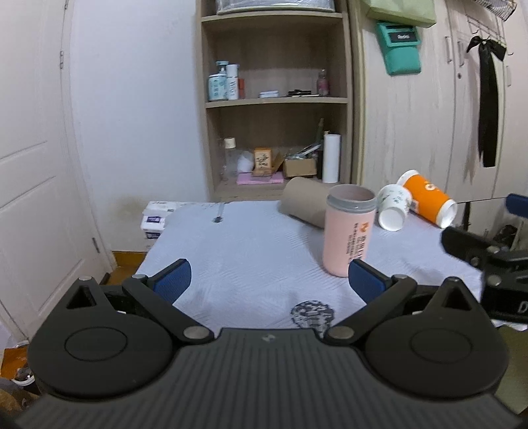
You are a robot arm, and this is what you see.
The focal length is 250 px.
the pink cup located at (350,204) est. width (metres) ... 0.06
foreground pick, the pink cup located at (350,204) vs the orange cup located at (435,206) ... pink cup
the brown cardboard tube distance from viewpoint (metres) ... 0.43
